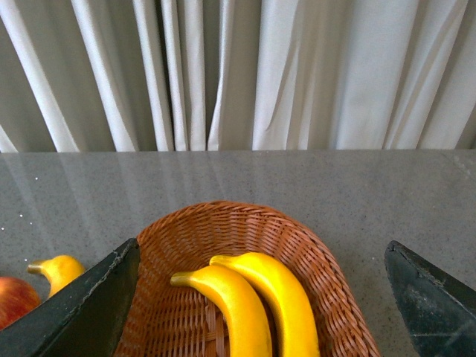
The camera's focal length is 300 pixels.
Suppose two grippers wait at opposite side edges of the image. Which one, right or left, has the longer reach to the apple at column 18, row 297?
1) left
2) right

2

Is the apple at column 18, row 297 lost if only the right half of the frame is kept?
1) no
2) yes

2

